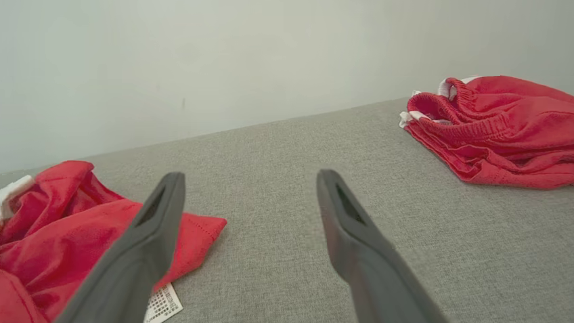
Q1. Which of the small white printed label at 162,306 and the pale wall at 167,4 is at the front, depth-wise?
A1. the small white printed label

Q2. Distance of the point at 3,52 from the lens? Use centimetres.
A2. 51.6 cm

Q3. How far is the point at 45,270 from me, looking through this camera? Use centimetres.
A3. 19.6 cm

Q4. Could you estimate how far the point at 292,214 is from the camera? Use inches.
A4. 10.3 in

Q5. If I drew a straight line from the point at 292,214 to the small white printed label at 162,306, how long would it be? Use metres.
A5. 0.115 m

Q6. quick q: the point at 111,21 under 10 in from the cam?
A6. no

